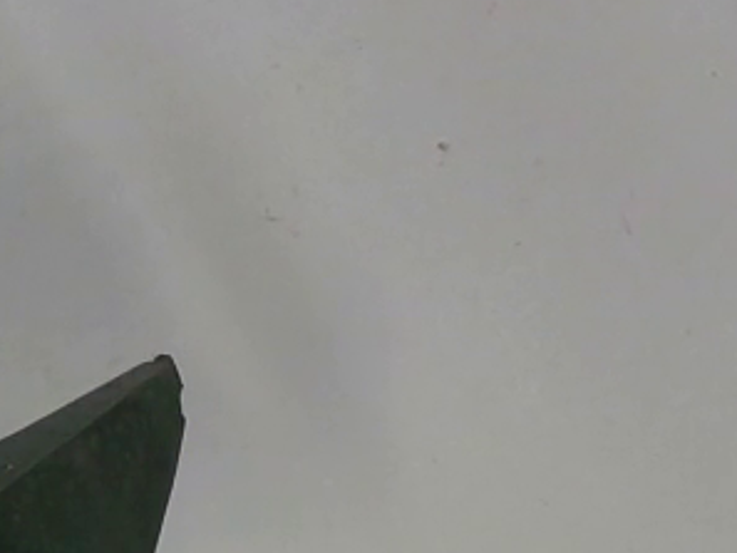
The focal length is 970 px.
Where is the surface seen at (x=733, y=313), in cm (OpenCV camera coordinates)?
(15.0, 1.5, 38.6)

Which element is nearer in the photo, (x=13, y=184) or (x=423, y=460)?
(x=13, y=184)

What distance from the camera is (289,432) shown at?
342 mm

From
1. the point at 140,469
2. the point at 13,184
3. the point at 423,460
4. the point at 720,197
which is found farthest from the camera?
the point at 720,197

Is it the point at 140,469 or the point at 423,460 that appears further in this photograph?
the point at 423,460

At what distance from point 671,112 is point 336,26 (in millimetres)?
142

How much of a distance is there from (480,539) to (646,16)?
0.22m

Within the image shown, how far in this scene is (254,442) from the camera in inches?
13.33

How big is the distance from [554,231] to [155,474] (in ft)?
0.84

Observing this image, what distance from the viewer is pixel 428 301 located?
35.7cm

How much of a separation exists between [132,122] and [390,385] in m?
0.13

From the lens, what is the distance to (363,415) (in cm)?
34.8

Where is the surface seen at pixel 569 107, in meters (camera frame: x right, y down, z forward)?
(0.080, -0.067, 0.378)

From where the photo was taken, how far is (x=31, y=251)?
0.33m

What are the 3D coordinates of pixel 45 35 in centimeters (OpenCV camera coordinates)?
(-10.7, -8.1, 33.6)

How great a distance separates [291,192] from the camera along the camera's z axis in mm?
350

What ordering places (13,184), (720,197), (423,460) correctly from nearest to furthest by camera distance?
(13,184), (423,460), (720,197)

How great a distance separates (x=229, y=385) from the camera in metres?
0.34

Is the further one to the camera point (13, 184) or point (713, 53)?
point (713, 53)

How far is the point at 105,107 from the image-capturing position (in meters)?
0.34

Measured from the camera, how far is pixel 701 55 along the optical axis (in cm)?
39.4

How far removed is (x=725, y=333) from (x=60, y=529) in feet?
1.08

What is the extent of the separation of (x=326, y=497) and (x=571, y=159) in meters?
0.16
